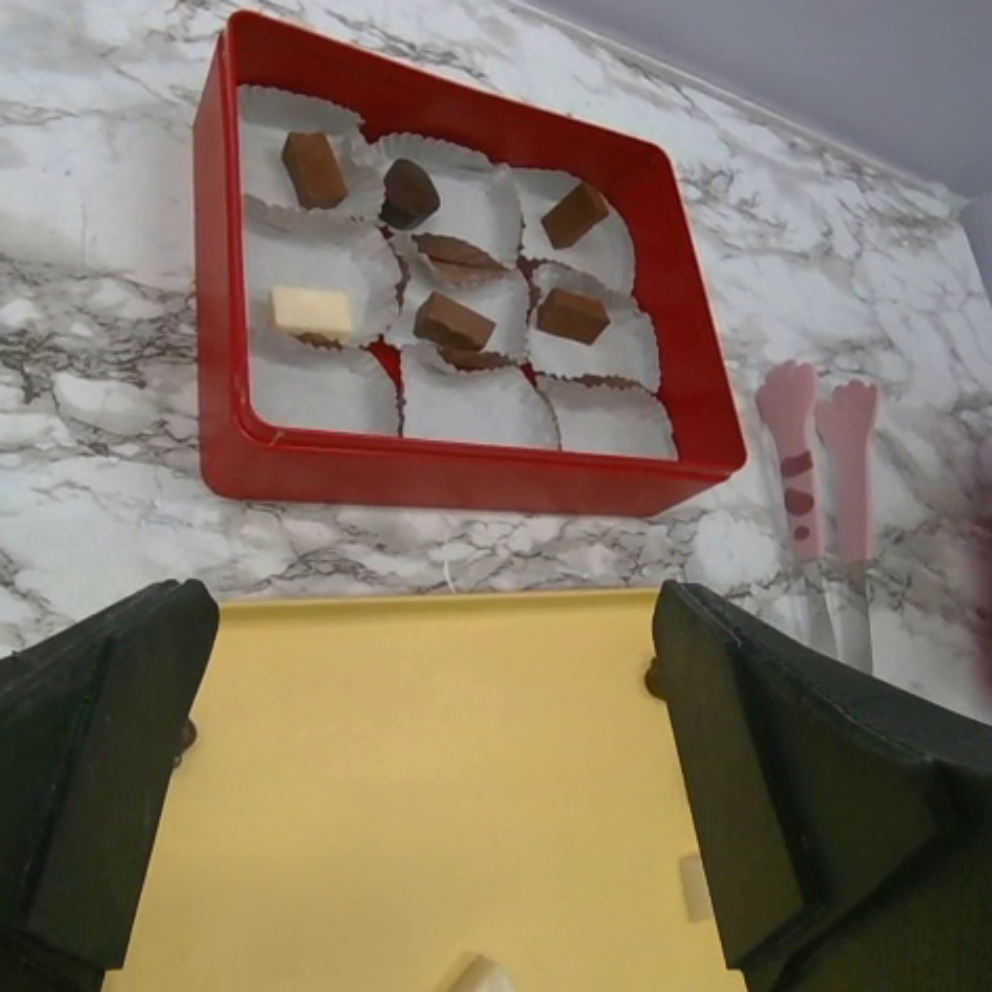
1. From the wrist camera's view, toward which side should the red box at (254, 458) be moved to get in line with the gripper?
Right
2. Is the straight-line distance from the robot's fingertips to the yellow tray at (422, 783) more than 0.09 metres? Reply YES or NO.
YES
3. Would the gripper's fingertips stop short of the red box at (254, 458) on a forward move of 0.058 metres? Reply YES or NO.
YES
